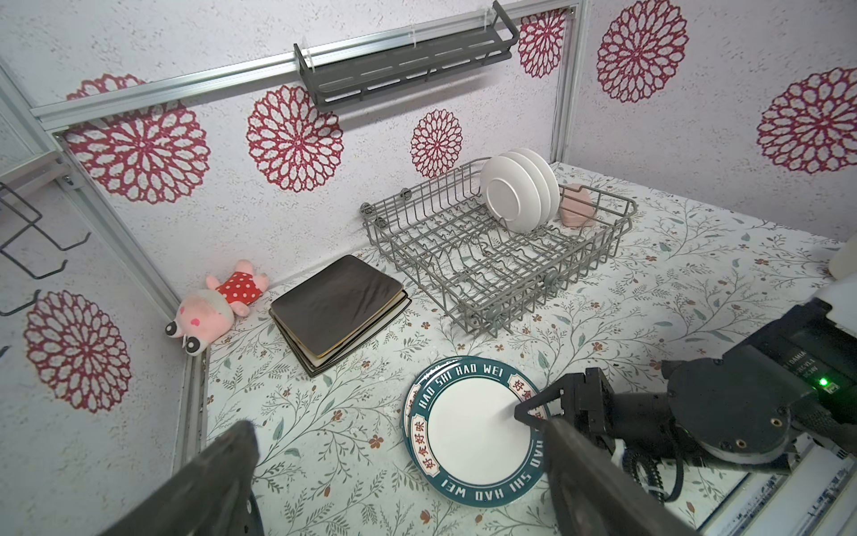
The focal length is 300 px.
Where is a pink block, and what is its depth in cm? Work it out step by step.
Location: (575, 210)
Opposite edges: (577, 184), (577, 227)
Size in pixels = 227 - 184 = 43 px
Physical size ≈ 10.1 cm
Distance from the camera = focal length × physical size / size in pixels = 300 × 10.1 / 43 = 70.5 cm
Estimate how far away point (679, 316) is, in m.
0.481
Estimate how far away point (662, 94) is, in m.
0.738
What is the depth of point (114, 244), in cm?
57.0
